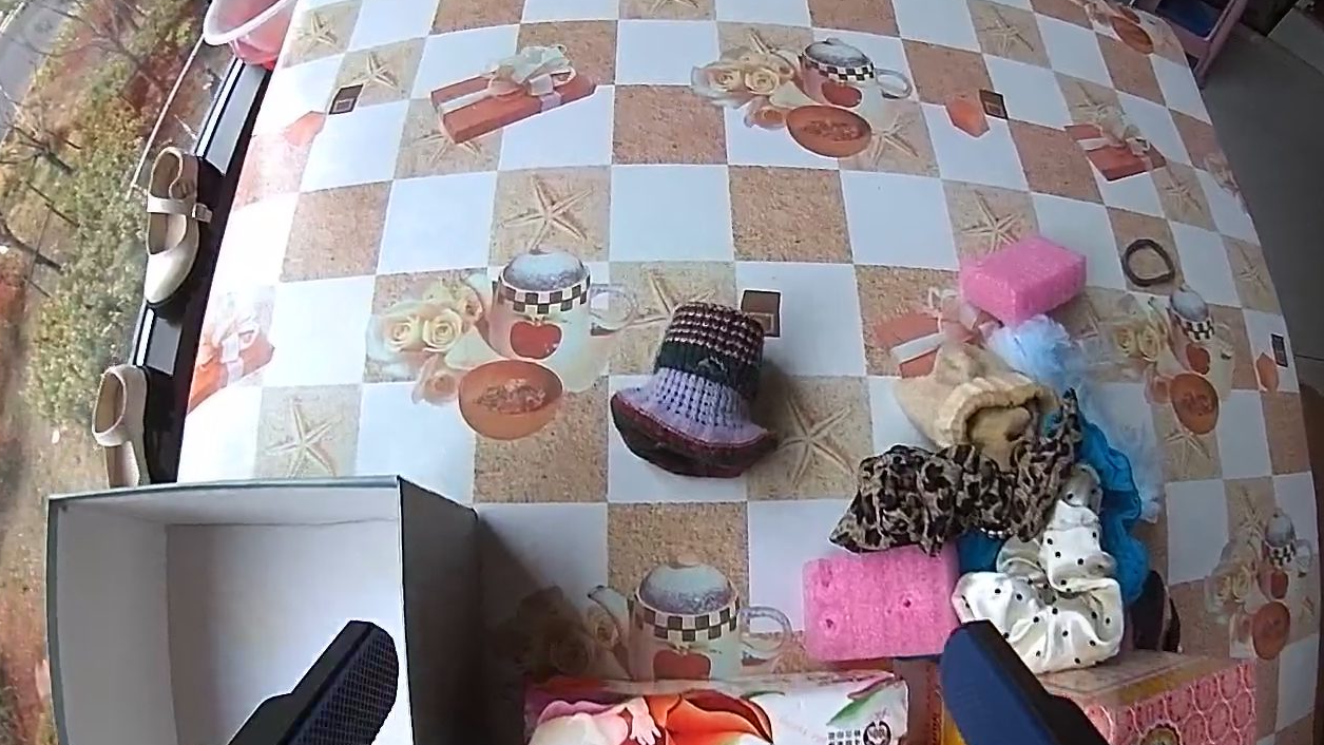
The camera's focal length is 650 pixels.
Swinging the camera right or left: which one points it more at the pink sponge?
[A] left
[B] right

B

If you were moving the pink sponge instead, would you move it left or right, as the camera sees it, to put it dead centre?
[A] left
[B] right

A

